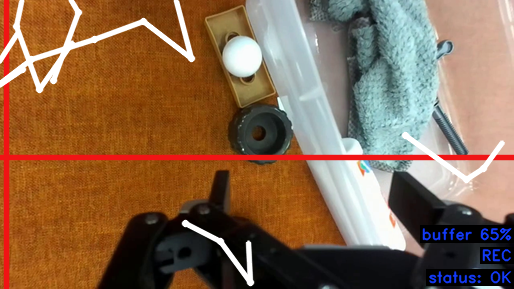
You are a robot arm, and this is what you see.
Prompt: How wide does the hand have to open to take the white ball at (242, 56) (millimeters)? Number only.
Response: 37

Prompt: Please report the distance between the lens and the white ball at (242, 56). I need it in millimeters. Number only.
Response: 262

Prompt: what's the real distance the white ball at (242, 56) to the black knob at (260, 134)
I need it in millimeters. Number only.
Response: 82

